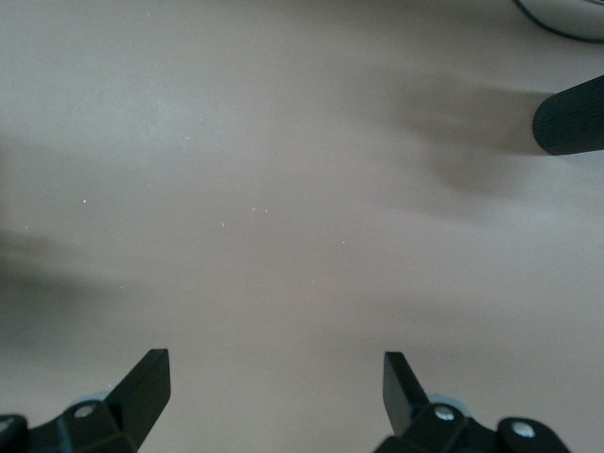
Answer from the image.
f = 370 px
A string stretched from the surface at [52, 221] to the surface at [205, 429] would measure 419 mm.
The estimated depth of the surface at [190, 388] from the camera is 597 mm.
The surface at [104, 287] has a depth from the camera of 580 mm.
